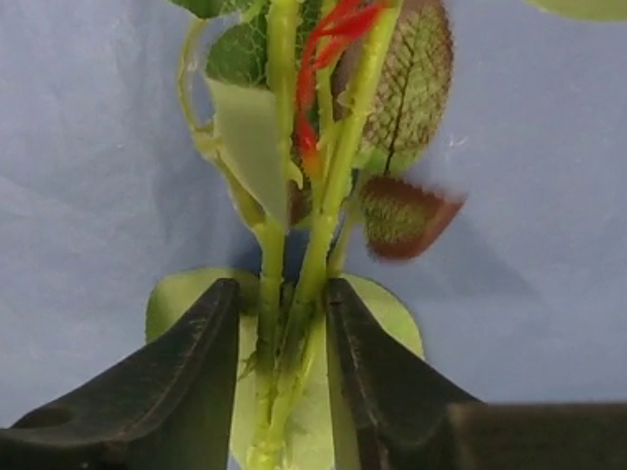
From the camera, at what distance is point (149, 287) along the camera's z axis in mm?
155

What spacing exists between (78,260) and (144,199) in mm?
23

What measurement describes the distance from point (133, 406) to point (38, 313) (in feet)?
0.302

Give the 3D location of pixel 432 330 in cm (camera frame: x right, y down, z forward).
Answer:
(2.9, 2.3, 16.2)

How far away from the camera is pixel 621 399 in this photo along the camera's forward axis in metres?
0.178

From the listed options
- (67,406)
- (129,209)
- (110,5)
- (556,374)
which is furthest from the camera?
(556,374)

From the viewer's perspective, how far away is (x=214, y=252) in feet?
0.494

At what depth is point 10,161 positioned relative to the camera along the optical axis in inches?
5.48

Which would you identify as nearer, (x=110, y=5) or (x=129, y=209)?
(x=110, y=5)

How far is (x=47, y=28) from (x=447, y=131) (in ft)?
0.276

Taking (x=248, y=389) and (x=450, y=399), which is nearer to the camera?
(x=450, y=399)

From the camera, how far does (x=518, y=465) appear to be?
32 mm

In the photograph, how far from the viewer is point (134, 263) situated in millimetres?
152

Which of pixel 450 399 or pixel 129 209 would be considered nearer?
pixel 450 399

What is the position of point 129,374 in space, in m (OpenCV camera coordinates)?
(-0.025, 0.019, 0.090)

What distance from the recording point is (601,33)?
12.8 cm

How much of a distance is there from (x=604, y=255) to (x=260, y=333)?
8.2 cm

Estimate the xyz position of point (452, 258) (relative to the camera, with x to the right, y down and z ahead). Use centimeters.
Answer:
(3.2, 0.5, 15.2)

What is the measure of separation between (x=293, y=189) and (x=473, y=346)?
0.236ft

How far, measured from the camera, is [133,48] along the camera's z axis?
128mm

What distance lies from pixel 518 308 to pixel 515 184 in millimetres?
33

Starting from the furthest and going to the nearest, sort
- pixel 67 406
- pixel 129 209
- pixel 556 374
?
1. pixel 556 374
2. pixel 129 209
3. pixel 67 406

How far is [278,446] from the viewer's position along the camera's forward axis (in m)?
0.163
